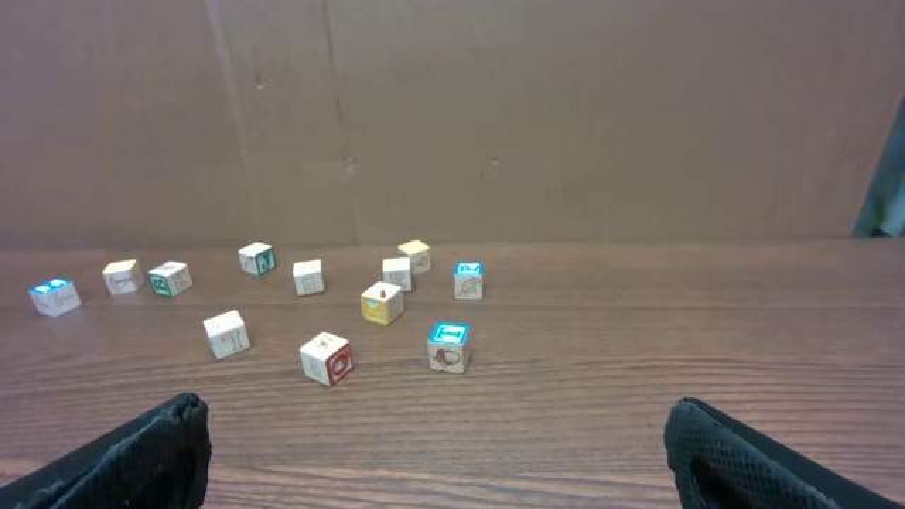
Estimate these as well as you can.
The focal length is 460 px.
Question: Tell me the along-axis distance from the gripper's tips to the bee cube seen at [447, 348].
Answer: 24.5 cm

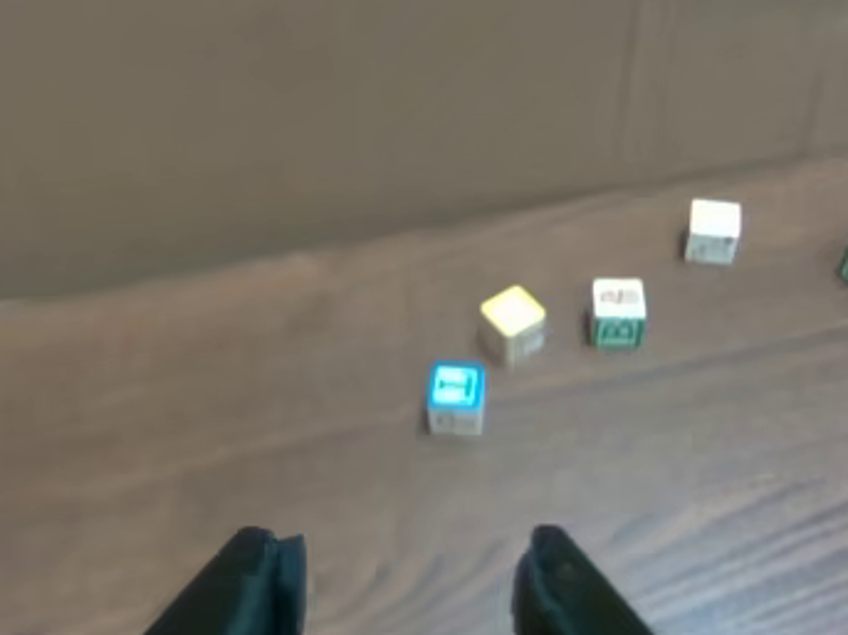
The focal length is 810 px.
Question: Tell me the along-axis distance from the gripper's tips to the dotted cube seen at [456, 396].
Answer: 31.3 cm

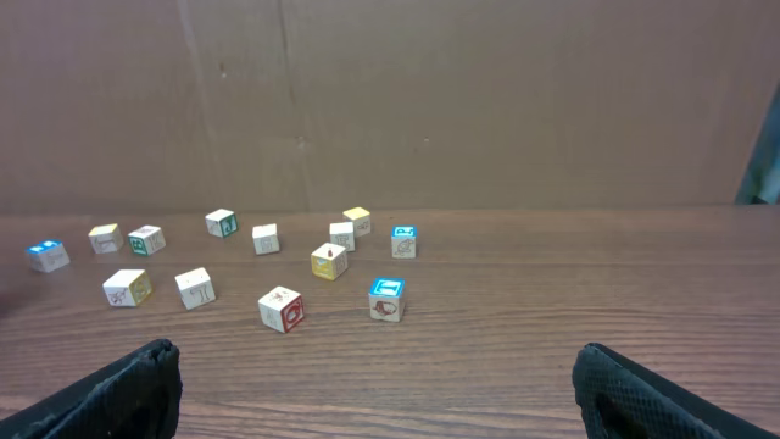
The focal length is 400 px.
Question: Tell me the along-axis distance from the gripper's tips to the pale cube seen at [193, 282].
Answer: 28.3 cm

